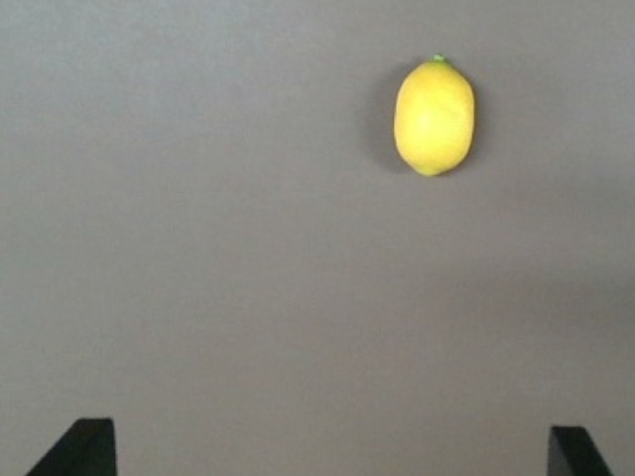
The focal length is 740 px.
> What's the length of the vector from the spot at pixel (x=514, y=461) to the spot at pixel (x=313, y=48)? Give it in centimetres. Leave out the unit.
39.8
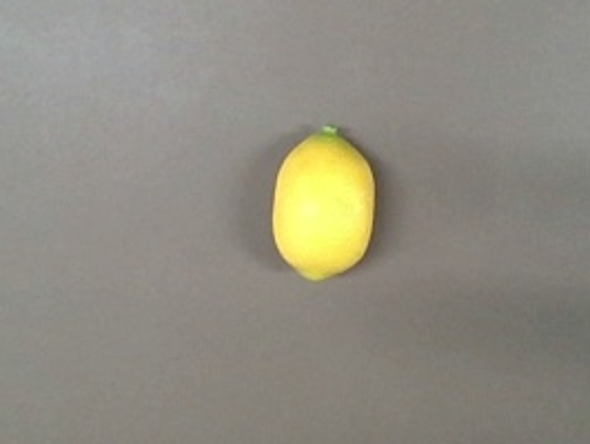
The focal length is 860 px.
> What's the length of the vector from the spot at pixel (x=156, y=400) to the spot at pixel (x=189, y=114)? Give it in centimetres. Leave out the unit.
19.4
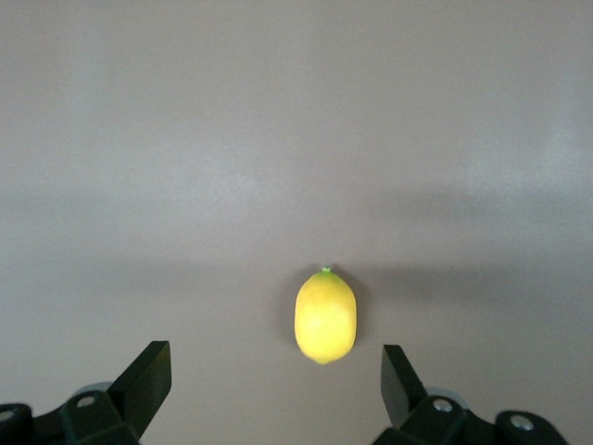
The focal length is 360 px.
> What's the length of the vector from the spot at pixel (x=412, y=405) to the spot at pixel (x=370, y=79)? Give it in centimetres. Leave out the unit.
32.5
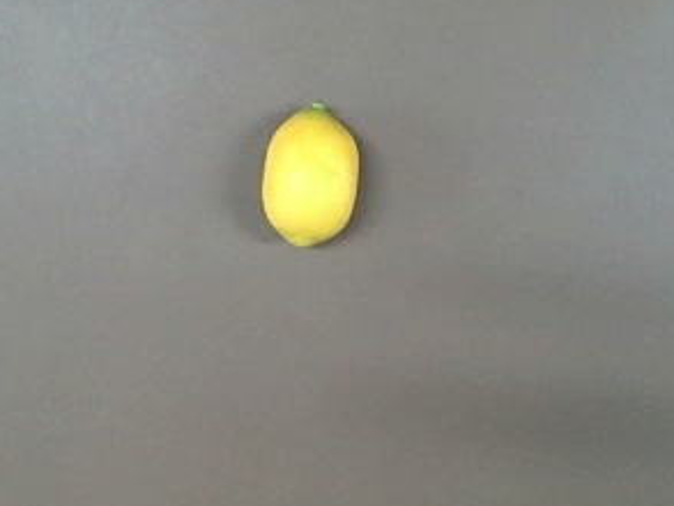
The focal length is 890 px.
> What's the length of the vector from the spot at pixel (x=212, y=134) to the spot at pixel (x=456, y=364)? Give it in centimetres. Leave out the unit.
23.5
